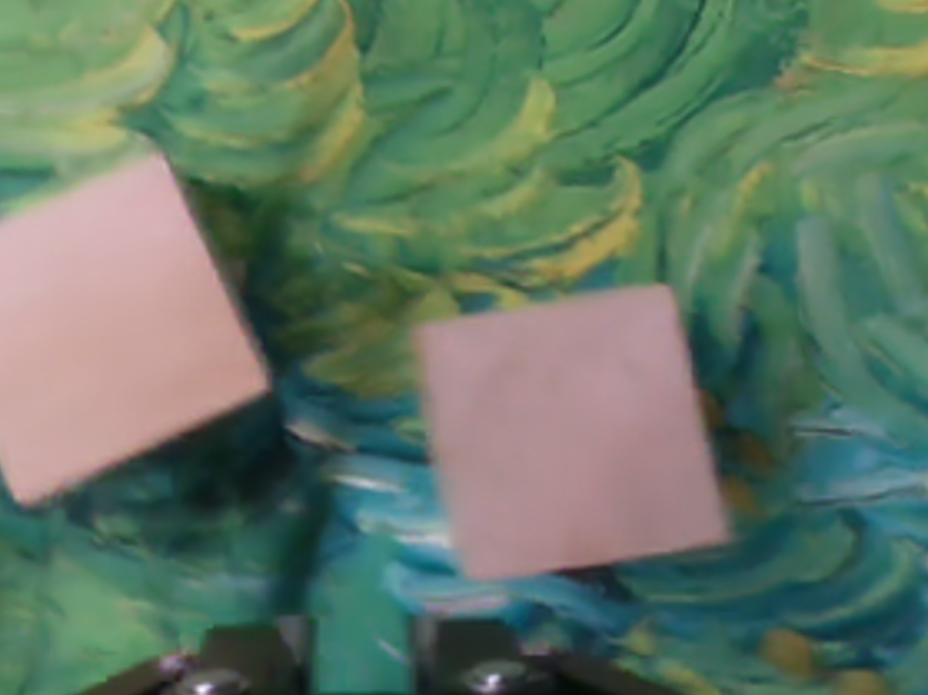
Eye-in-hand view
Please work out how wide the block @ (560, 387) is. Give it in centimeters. About 6.1 centimeters.
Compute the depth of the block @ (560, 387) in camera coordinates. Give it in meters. About 0.332 meters.
